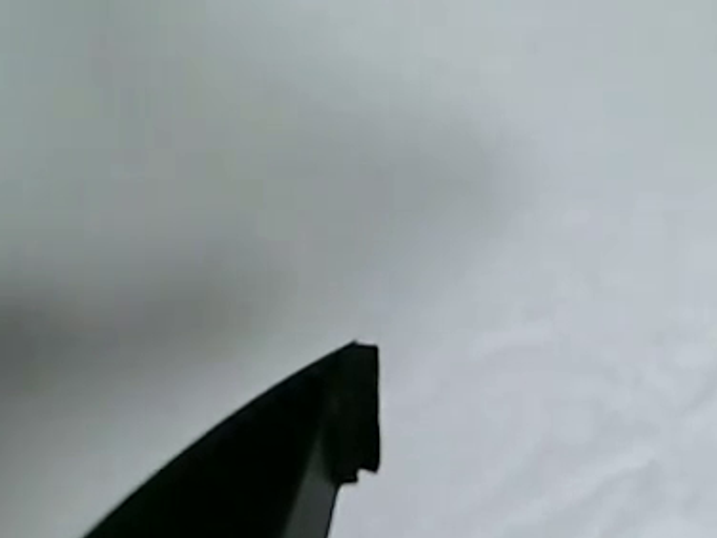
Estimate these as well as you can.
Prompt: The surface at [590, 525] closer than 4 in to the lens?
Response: no

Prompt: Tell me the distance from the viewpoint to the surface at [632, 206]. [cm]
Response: Somewhere near 21.0 cm.

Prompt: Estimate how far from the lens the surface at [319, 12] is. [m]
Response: 0.207 m, roughly.

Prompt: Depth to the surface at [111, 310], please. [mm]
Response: I'd estimate 175 mm.

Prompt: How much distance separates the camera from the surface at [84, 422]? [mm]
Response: It's roughly 167 mm from the lens.

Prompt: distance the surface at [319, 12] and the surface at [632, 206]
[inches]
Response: That's roughly 3.6 in.

